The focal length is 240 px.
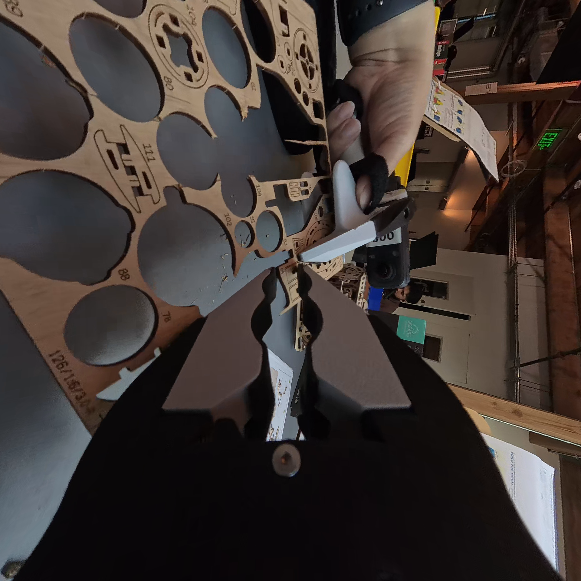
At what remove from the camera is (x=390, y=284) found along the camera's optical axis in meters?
0.27

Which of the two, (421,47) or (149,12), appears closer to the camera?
(149,12)

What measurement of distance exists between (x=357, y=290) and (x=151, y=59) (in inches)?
10.00

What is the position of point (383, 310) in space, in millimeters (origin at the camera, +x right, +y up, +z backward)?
(1054, -222, -2771)

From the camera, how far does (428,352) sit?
173.26 inches

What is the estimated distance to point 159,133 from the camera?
0.354 ft

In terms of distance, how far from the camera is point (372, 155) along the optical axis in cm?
17.8

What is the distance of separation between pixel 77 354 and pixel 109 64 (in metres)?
0.11

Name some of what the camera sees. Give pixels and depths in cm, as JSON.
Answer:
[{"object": "punched-out plywood sheet", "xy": [72, 185], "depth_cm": 8.3}]

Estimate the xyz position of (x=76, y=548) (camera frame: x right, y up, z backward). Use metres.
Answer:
(-0.035, -0.042, -0.040)

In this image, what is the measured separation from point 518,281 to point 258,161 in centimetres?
581.0

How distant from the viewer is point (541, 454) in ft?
9.94

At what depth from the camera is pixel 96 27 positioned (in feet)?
0.27

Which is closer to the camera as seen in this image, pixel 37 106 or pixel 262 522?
pixel 262 522

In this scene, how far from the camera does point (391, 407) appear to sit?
0.210ft

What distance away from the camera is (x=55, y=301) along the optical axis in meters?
0.07

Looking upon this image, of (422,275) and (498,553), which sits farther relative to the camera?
(422,275)

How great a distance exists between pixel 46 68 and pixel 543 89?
6.01 meters
